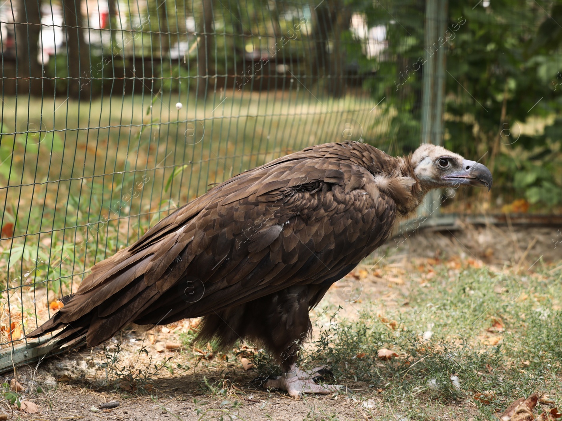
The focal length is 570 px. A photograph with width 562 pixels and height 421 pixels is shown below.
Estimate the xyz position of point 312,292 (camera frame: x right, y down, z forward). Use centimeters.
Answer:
(20, 52, 360)

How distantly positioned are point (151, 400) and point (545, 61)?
597 centimetres

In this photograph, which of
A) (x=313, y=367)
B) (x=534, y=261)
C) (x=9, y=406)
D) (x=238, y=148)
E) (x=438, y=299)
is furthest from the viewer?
(x=238, y=148)

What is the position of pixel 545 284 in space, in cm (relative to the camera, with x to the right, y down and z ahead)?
(249, 69, 542)

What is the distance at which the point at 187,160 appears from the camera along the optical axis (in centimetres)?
835

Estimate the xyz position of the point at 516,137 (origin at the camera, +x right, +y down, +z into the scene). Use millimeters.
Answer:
(2917, -899, 7127)

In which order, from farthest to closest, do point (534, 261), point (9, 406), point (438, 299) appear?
point (534, 261) → point (438, 299) → point (9, 406)

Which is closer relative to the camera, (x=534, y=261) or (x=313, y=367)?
(x=313, y=367)

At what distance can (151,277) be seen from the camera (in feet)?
10.8

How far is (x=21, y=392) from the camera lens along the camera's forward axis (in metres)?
3.33

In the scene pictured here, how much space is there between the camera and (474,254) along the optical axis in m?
6.71

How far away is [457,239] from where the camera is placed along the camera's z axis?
6.79 meters

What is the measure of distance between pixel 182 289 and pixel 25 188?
4901 mm

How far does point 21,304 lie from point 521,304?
154 inches

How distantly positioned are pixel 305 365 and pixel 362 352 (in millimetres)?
412

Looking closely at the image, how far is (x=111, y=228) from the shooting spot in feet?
18.4

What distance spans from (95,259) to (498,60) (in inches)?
209

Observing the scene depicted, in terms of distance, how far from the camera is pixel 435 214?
264 inches

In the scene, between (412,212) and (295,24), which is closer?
(412,212)

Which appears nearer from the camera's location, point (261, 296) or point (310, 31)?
point (261, 296)

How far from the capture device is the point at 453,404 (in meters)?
3.33

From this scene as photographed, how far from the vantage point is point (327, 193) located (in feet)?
11.2

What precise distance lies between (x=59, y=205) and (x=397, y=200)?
444 cm
